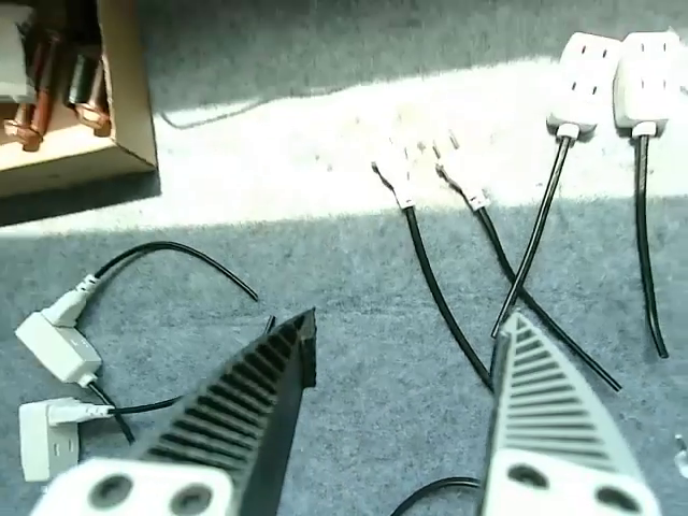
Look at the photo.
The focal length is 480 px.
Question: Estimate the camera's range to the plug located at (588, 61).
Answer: The camera is 28.5 centimeters from the plug located at (588, 61).

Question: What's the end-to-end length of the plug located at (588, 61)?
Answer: Somewhere around 5.9 centimeters.

